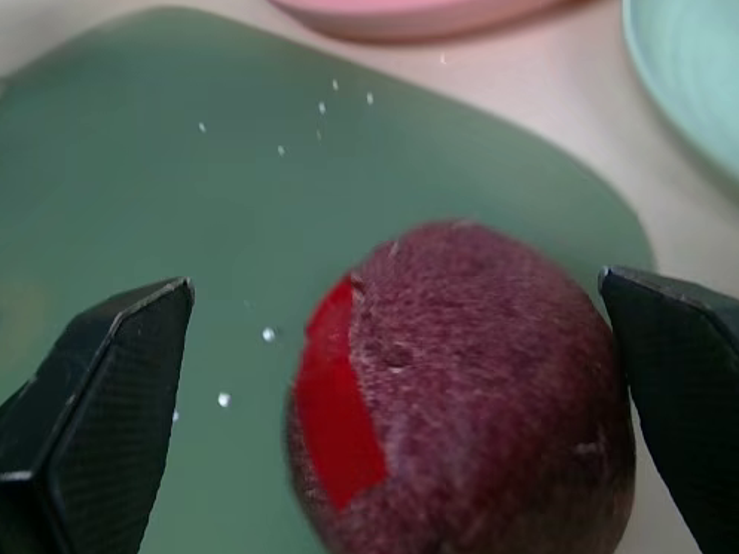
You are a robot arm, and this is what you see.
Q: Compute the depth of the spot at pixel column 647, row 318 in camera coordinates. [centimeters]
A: The range from the camera to the spot at pixel column 647, row 318 is 8.6 centimeters.
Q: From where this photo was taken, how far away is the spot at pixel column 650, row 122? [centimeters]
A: The estimated depth of the spot at pixel column 650, row 122 from the camera is 16.0 centimeters.
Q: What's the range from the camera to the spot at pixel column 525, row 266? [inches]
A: In camera coordinates, the spot at pixel column 525, row 266 has a depth of 3.6 inches.
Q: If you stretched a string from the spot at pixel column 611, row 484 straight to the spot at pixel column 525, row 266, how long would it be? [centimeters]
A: The estimated distance from the spot at pixel column 525, row 266 to the spot at pixel column 611, row 484 is 3.2 centimeters.
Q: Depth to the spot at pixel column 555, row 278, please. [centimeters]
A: From where the picture was taken, the spot at pixel column 555, row 278 is about 9.1 centimeters away.
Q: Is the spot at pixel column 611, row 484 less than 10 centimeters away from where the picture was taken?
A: Yes
